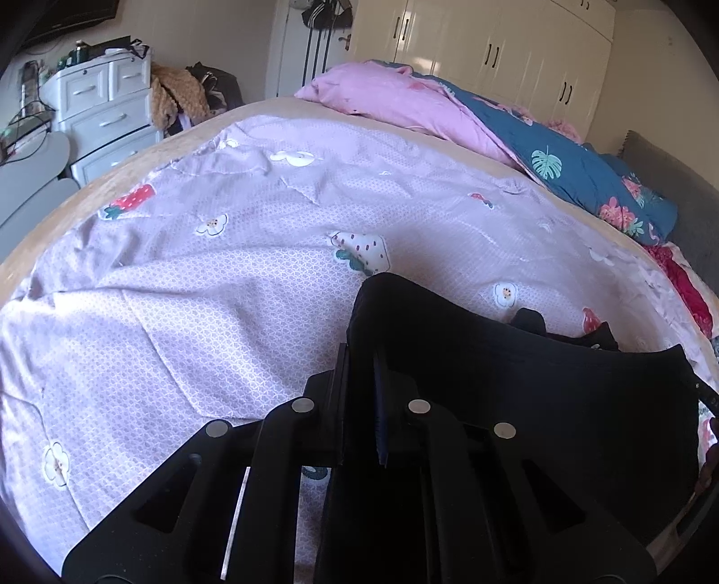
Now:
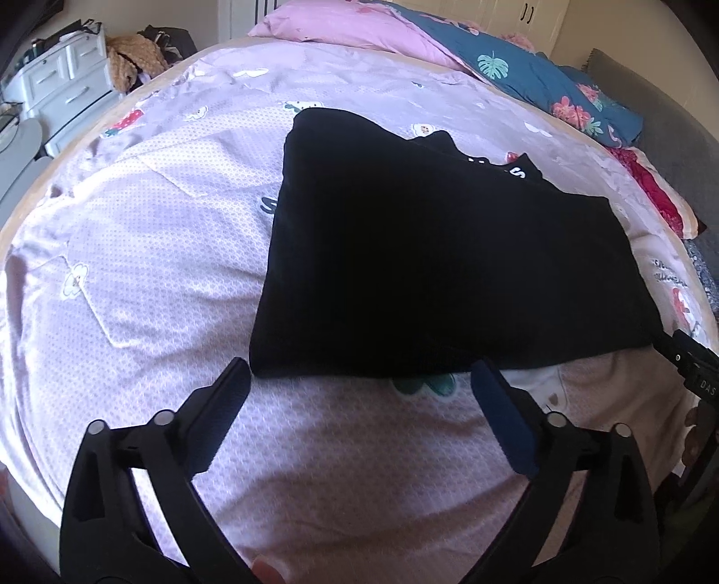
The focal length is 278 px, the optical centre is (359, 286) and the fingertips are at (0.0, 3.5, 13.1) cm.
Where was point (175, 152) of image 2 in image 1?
[173, 310]
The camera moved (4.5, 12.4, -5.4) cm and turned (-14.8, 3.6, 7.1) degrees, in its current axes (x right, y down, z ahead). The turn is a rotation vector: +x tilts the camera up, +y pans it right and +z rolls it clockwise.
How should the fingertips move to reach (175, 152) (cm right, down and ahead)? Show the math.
In image 1: (173, 310)
Lens distortion: too large to triangulate
Estimated depth ≈ 20.4 cm
Right of the camera ≈ -18.0 cm
Down from the camera ≈ -13.1 cm
Offset = (right, down, depth) - fingertips = (-18.0, -13.1, 20.4) - (0.0, 3.5, 13.1) = (-18.0, -16.6, 7.3) cm
Between the fingers? no
